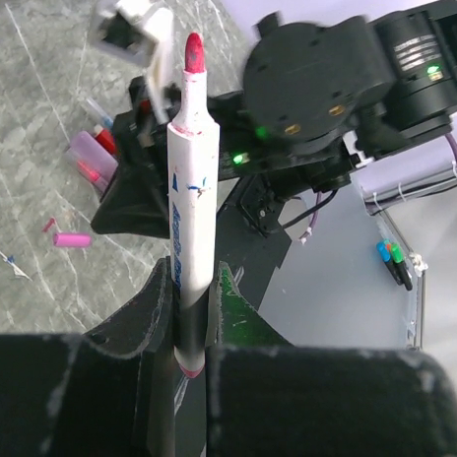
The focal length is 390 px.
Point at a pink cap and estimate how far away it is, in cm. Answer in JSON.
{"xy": [79, 240], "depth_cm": 35.0}
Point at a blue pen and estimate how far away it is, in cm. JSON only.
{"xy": [385, 254], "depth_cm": 80.7}
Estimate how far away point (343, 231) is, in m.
0.730
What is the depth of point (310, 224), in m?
0.646
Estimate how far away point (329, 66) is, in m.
0.176
